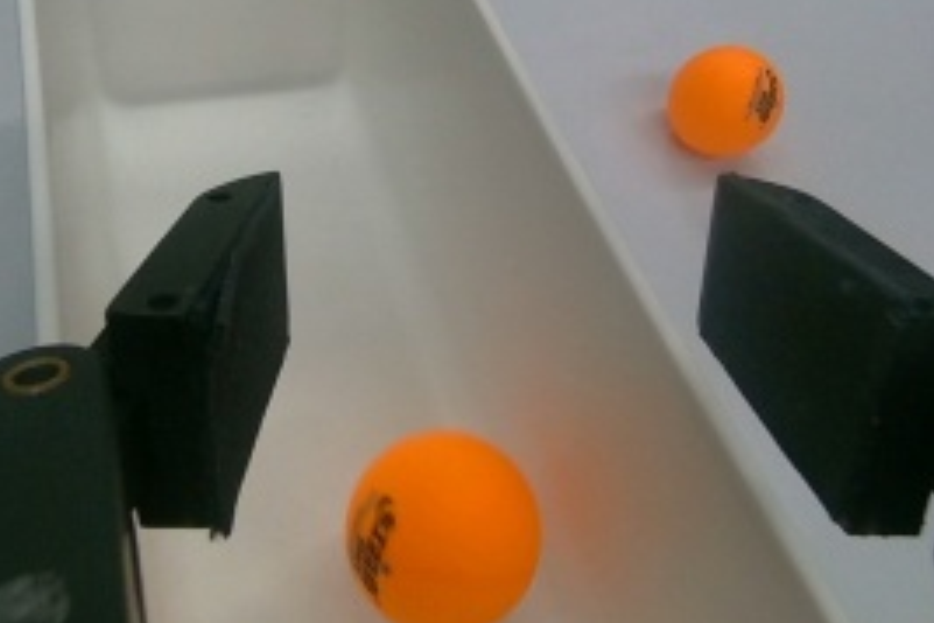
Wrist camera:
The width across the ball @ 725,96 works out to 3.8 centimeters.
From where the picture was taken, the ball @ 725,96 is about 26.3 centimeters away.
